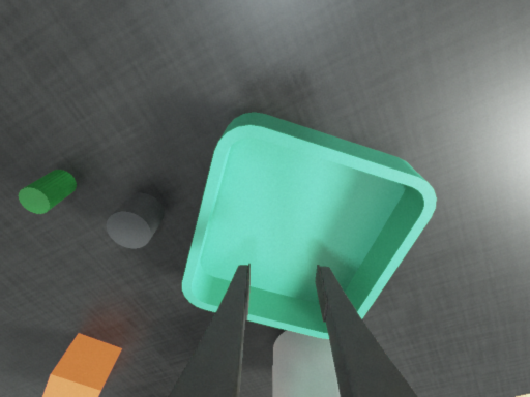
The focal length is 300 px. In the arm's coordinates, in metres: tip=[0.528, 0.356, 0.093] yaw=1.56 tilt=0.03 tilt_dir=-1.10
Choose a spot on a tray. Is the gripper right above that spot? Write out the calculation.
Tray: at (301, 220)
Going straight down, the gripper lands at: (282, 227)
Gap right in the picture: about 0.012 m
Gap up in the picture: about 0.005 m
Picture right, in the arm's axes = (cos(yaw), sin(yaw)) = (cos(1.56), sin(1.56)) = (0.011, 1.000)
Picture up, in the arm's axes = (-sin(yaw), cos(yaw)) = (-1.000, 0.011)
Move = gap right * picture right + gap up * picture up = 0.012 * (0.011, 1.000) + 0.005 * (-1.000, 0.011) = (-0.005, 0.012) m
Target = tip + move = (0.528, 0.356) + (-0.005, 0.012) = (0.523, 0.368) m
Length of the move = sqrt((-0.005)^2 + 0.012^2) = 0.013 m
Lined up (within 0.02 m)? 0.013 < 0.02, so yes
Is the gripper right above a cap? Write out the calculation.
Cap: at (47, 191)
Going straight down, the gripper lands at: (282, 227)
Gap right in the picture: about -0.120 m
Gap up in the picture: about 0.029 m
Picture right, in the arm's axes = (cos(yaw), sin(yaw)) = (cos(1.56), sin(1.56)) = (0.011, 1.000)
Picture up, in the arm's axes = (-sin(yaw), cos(yaw)) = (-1.000, 0.011)
Move = gap right * picture right + gap up * picture up = -0.120 * (0.011, 1.000) + 0.029 * (-1.000, 0.011) = (-0.030, -0.120) m
Target = tip + move = (0.528, 0.356) + (-0.030, -0.120) = (0.498, 0.236) m
Length of the move = sqrt((-0.030)^2 + (-0.120)^2) = 0.124 m
Lined up (within 0.02 m)? 0.124 >= 0.02, so no
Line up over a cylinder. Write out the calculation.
Cylinder: at (136, 220)
Going straight down, the gripper lands at: (282, 227)
Gap right in the picture: about -0.077 m
Gap up in the picture: about 0.013 m
Picture right, in the arm's axes = (cos(yaw), sin(yaw)) = (cos(1.56), sin(1.56)) = (0.011, 1.000)
Picture up, in the arm's axes = (-sin(yaw), cos(yaw)) = (-1.000, 0.011)
Move = gap right * picture right + gap up * picture up = -0.077 * (0.011, 1.000) + 0.013 * (-1.000, 0.011) = (-0.014, -0.077) m
Target = tip + move = (0.528, 0.356) + (-0.014, -0.077) = (0.514, 0.279) m
Length of the move = sqrt((-0.014)^2 + (-0.077)^2) = 0.078 m
Lined up to begin with (within 0.02 m)? 0.078 >= 0.02, so no
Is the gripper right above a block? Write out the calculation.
Block: at (82, 368)
Going straight down, the gripper lands at: (282, 227)
Gap right in the picture: about -0.140 m
Gap up in the picture: about -0.115 m
Picture right, in the arm's axes = (cos(yaw), sin(yaw)) = (cos(1.56), sin(1.56)) = (0.011, 1.000)
Picture up, in the arm's axes = (-sin(yaw), cos(yaw)) = (-1.000, 0.011)
Move = gap right * picture right + gap up * picture up = -0.140 * (0.011, 1.000) + (-0.115) * (-1.000, 0.011) = (0.113, -0.141) m
Target = tip + move = (0.528, 0.356) + (0.113, -0.141) = (0.641, 0.215) m
Length of the move = sqrt(0.113^2 + (-0.141)^2) = 0.181 m
Lined up (within 0.02 m)? 0.181 >= 0.02, so no
